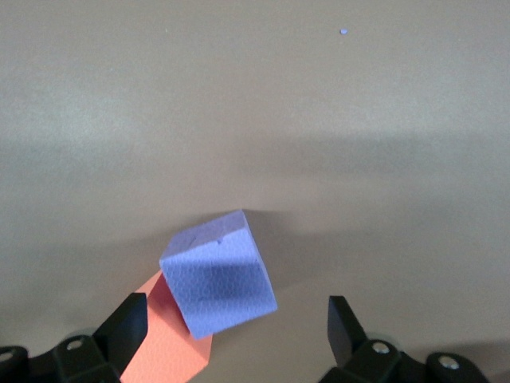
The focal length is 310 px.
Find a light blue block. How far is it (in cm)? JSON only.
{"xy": [211, 263], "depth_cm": 19.1}
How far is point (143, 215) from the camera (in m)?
0.243
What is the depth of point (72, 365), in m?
0.092
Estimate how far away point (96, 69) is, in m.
0.222
